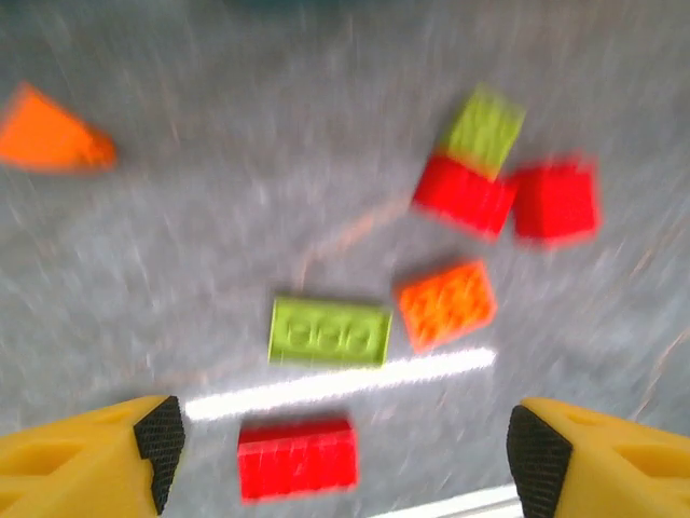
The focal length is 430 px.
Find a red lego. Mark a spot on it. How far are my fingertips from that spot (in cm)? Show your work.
Where the fingertips would meet: pixel (345, 417), depth ≈ 9.4 cm
Red lego: pixel (303, 458), depth ≈ 22.6 cm
Ahead = object depth - fingertip depth = 22.6 - 9.4 = 13.2 cm
Right of the fingertips ≈ -2.1 cm
Down from the fingertips ≈ 7.1 cm
Distance = sqrt(ahead^2 + right^2 + down^2) = sqrt(13.2^2 + (-2.1)^2 + 7.1^2) = 15.1 cm
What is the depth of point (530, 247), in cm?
25.3
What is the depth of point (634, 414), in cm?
27.9
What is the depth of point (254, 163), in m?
0.223
